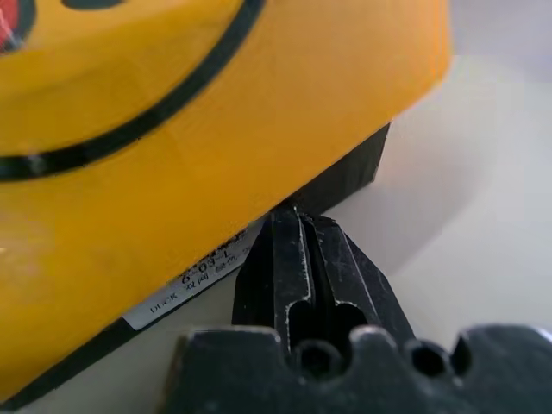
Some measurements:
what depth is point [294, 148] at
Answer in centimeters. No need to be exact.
Somewhere near 7 centimeters.
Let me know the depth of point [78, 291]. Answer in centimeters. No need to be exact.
It's about 6 centimeters away.
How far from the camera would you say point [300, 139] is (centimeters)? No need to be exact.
It's roughly 7 centimeters from the lens.
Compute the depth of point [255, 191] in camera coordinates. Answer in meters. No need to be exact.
It's about 0.07 meters away.
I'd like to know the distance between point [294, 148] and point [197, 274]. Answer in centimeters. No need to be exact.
About 5 centimeters.
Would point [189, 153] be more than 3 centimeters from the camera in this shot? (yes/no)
yes
